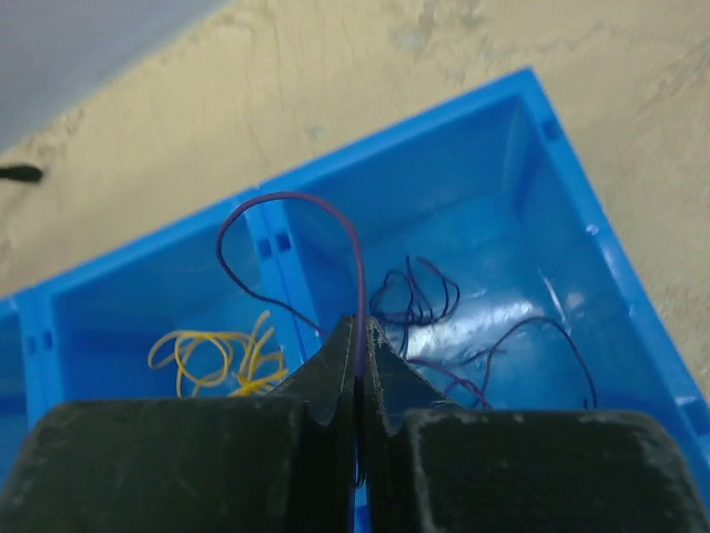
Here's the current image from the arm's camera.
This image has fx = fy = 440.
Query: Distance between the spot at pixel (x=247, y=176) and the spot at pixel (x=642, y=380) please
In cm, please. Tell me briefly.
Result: It comes to 31.4cm.
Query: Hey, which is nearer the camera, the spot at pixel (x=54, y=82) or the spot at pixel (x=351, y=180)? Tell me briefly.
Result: It's the spot at pixel (x=351, y=180).
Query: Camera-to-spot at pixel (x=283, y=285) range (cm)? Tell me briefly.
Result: 21.9cm from the camera.
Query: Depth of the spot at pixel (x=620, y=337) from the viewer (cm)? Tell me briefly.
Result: Looks like 19.8cm.
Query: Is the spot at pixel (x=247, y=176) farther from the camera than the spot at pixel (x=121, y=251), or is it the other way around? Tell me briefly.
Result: I think the spot at pixel (x=247, y=176).
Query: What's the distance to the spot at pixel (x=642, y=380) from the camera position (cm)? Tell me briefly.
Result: Looks like 19.3cm.
